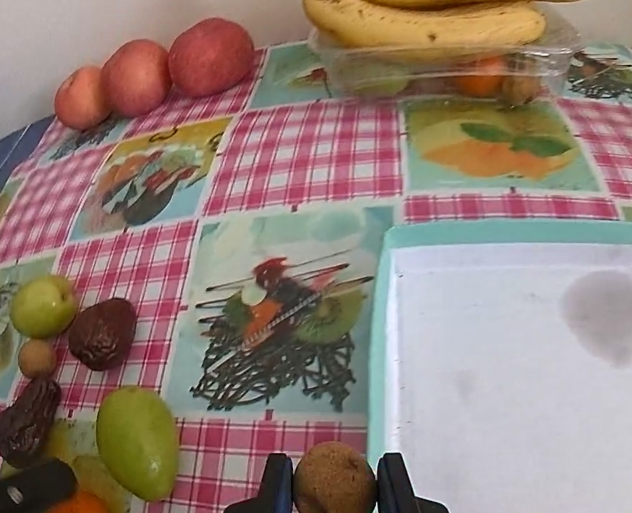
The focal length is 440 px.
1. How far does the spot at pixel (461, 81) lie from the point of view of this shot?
0.291 m.
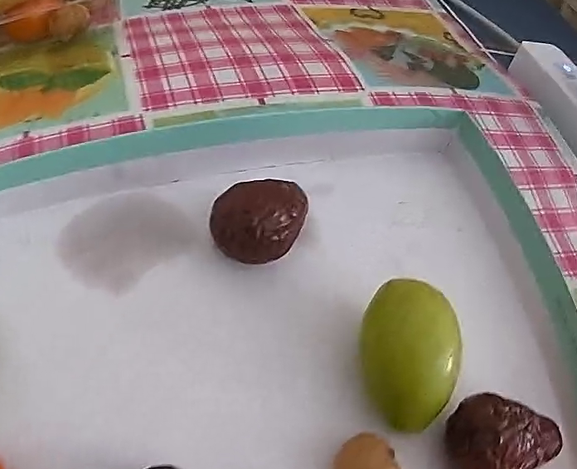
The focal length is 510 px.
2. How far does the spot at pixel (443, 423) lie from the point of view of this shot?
0.187 m.
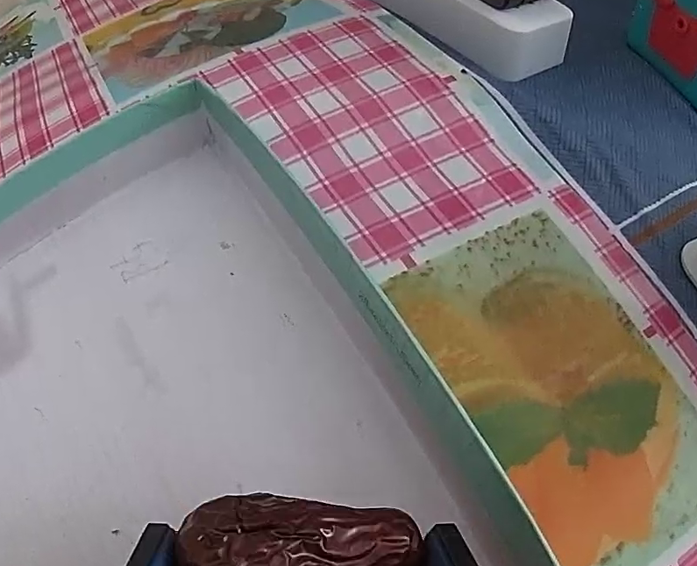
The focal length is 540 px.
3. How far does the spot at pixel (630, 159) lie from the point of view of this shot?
0.199 m.
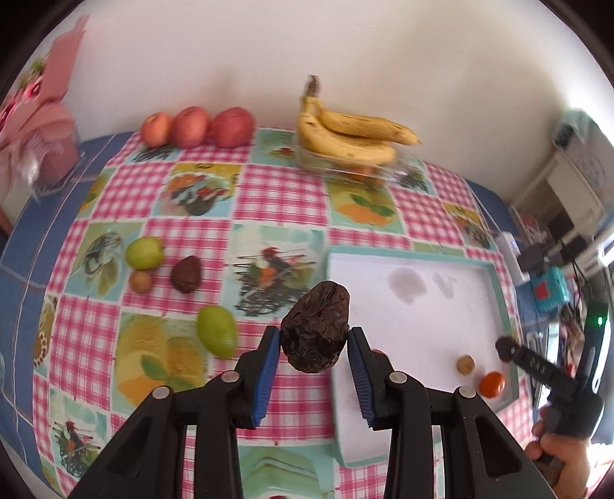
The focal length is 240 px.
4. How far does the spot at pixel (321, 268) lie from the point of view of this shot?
0.283 m.
